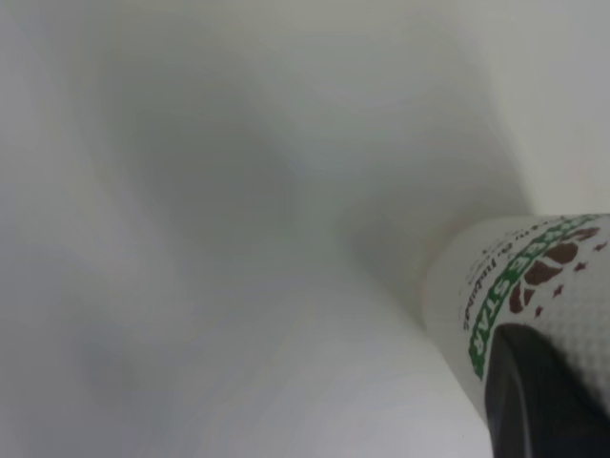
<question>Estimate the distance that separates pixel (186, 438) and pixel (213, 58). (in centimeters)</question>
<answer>approx 15 centimeters</answer>
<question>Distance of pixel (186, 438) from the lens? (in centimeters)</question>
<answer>Somewhere near 24 centimeters.</answer>
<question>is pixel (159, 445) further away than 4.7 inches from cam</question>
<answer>yes</answer>
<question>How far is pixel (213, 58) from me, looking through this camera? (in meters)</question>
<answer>About 0.23 meters.</answer>
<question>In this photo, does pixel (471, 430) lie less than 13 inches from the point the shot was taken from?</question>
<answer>yes</answer>
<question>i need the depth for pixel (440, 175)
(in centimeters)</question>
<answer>24 centimeters.</answer>
